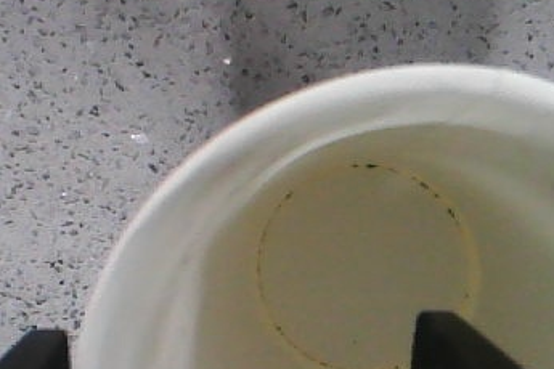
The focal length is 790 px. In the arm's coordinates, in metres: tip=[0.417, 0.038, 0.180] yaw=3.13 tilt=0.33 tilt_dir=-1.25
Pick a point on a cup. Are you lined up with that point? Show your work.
Cup: at (243, 352)
Where the gripper would land: (271, 252)
Error right in the picture ≈ -0.006 m
Error up in the picture ≈ -0.020 m
Picture right, in the arm's axes = (cos(yaw), sin(yaw)) = (cos(3.13), sin(3.13)) = (-1.000, 0.012)
Picture up, in the arm's axes = (-sin(yaw), cos(yaw)) = (-0.012, -1.000)
Move = error right × picture right + error up × picture up = -0.006 × (-1.000, 0.012) + (-0.020) × (-0.012, -1.000) = (0.006, 0.020) m
New position = tip + move = (0.417, 0.038) + (0.006, 0.020) = (0.423, 0.058) m
Length of the move = √(0.006² + 0.020²) = 0.021 m
Lined up (within 0.02 m)? 0.021 ≥ 0.02, so no
